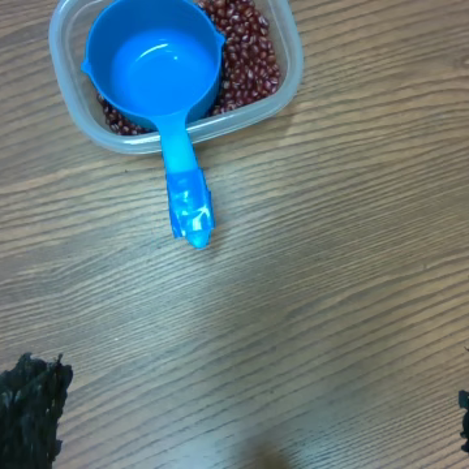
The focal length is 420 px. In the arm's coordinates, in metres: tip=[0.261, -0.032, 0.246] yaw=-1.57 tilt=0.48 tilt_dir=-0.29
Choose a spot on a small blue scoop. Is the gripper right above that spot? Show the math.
Small blue scoop: at (155, 41)
Going straight down, the gripper lands at: (227, 283)
Offset right in the picture ≈ -0.057 m
Offset up in the picture ≈ 0.186 m
Picture right, in the arm's axes = (cos(yaw), sin(yaw)) = (cos(-1.57), sin(-1.57)) = (0.001, -1.000)
Picture up, in the arm's axes = (-sin(yaw), cos(yaw)) = (1.000, 0.001)
Move = offset right × picture right + offset up × picture up = -0.057 × (0.001, -1.000) + 0.186 × (1.000, 0.001) = (0.186, 0.057) m
Target = tip + move = (0.261, -0.032) + (0.186, 0.057) = (0.447, 0.025) m
Length of the move = √(0.186² + 0.057²) = 0.195 m
Lined up (within 0.02 m)? 0.195 ≥ 0.02, so no
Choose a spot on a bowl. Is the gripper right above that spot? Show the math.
Bowl: at (81, 97)
Going straight down, the gripper lands at: (227, 283)
Offset right in the picture ≈ -0.099 m
Offset up in the picture ≈ 0.128 m
Picture right, in the arm's axes = (cos(yaw), sin(yaw)) = (cos(-1.57), sin(-1.57)) = (0.001, -1.000)
Picture up, in the arm's axes = (-sin(yaw), cos(yaw)) = (1.000, 0.001)
Move = offset right × picture right + offset up × picture up = -0.099 × (0.001, -1.000) + 0.128 × (1.000, 0.001) = (0.128, 0.099) m
Target = tip + move = (0.261, -0.032) + (0.128, 0.099) = (0.389, 0.067) m
Length of the move = √(0.128² + 0.099²) = 0.162 m
Lined up (within 0.02 m)? 0.162 ≥ 0.02, so no
